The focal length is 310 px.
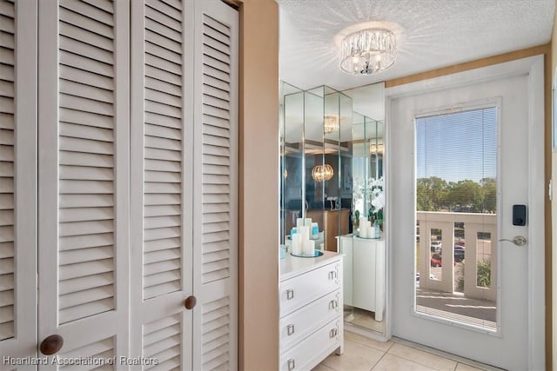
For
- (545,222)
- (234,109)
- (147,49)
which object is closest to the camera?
(147,49)

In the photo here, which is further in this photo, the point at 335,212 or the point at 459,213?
the point at 335,212

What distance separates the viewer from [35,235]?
34.2 inches

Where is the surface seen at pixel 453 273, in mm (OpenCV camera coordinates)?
(1348, 676, 2379)

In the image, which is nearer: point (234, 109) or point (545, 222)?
point (234, 109)

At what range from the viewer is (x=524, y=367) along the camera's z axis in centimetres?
211

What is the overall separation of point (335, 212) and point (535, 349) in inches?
63.5

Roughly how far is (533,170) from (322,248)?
1.56 m

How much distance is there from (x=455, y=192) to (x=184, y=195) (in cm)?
206

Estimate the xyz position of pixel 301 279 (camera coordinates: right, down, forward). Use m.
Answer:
(0.15, 0.60, 1.97)

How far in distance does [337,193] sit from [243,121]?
154 cm

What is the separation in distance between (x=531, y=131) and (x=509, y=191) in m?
0.42

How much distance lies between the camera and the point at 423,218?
2514 mm

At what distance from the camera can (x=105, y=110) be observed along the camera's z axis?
1.02 metres

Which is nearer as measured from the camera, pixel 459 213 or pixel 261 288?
pixel 261 288

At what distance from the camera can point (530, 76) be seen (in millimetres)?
2025

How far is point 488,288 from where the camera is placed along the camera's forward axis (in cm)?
225

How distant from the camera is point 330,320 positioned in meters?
2.26

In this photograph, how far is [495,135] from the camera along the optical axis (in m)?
2.20

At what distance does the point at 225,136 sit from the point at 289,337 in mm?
1281

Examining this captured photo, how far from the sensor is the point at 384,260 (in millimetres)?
2623

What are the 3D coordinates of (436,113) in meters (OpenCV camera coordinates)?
(1.25, -0.57, 2.45)

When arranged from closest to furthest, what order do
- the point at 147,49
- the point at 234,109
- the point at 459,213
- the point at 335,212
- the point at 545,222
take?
the point at 147,49 < the point at 234,109 < the point at 545,222 < the point at 459,213 < the point at 335,212
